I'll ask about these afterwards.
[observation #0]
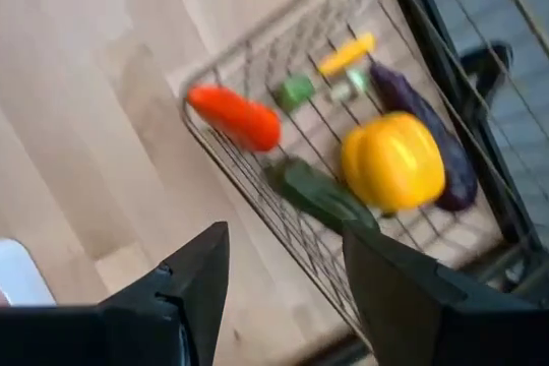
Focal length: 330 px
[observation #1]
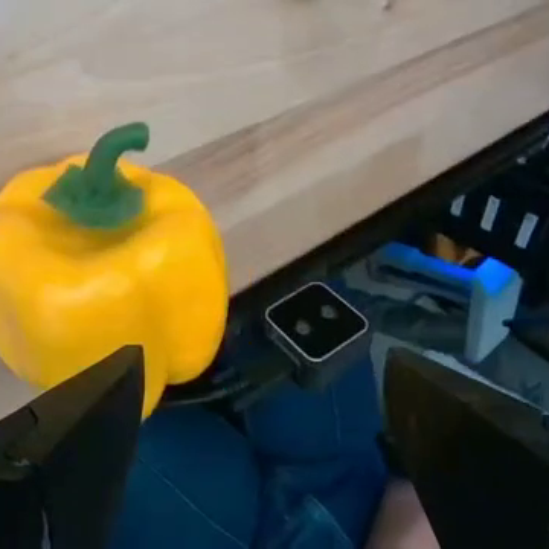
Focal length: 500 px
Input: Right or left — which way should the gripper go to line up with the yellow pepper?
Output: Left
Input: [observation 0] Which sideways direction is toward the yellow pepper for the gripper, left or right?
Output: Right
